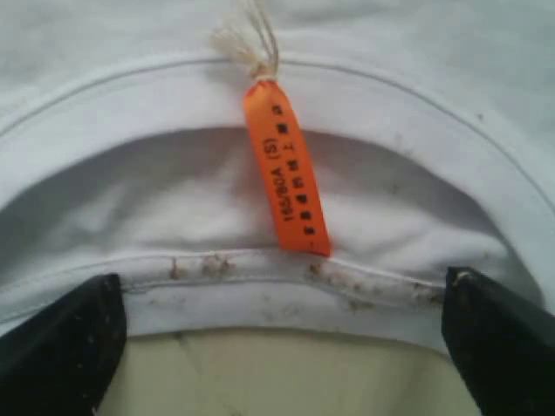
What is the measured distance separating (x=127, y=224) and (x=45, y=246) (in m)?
0.023

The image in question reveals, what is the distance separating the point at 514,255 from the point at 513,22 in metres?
0.068

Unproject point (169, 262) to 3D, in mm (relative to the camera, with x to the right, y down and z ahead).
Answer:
(-31, 16, 125)

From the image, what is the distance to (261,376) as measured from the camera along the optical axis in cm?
13.9

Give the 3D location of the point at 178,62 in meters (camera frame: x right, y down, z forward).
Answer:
(-0.026, -0.038, 0.112)

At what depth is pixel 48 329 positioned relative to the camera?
88 mm

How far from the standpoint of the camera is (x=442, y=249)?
0.130 metres

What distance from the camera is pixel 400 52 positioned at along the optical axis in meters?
0.121

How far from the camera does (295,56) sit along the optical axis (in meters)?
0.116

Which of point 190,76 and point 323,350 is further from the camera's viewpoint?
point 323,350

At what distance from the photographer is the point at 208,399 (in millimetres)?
138

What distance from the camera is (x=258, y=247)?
125mm

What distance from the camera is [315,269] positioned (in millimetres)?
128

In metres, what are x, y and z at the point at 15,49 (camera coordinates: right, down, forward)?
(-0.067, -0.041, 0.109)

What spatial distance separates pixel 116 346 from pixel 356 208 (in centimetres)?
7.6

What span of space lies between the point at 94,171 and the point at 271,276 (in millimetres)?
57

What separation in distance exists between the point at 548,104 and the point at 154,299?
131 mm

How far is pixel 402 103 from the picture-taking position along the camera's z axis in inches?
4.78

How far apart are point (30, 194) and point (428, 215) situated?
0.111 meters
